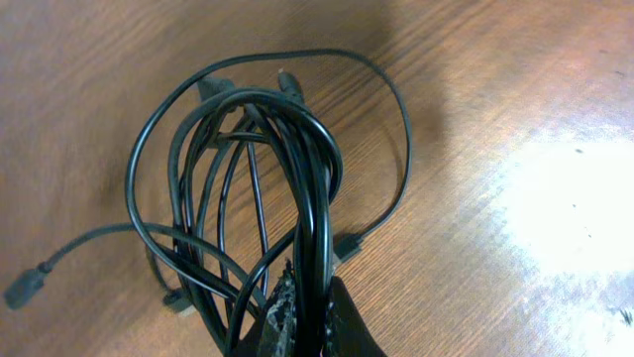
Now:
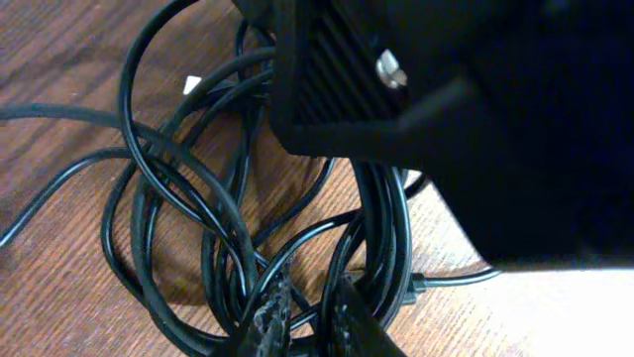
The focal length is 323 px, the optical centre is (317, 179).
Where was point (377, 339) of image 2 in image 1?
on the gripper
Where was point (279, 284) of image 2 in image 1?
on the gripper
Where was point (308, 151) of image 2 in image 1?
moved
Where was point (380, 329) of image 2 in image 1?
on the gripper
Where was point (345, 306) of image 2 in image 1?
on the gripper
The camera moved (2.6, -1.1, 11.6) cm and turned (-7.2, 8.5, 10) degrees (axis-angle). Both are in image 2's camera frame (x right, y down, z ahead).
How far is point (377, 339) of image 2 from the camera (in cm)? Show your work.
In image 1: it moves with the camera, so can't triangulate
Estimated depth ≈ 6.1 cm
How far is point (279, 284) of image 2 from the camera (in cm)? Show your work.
In image 1: it moves with the camera, so can't triangulate
Estimated depth ≈ 8.7 cm
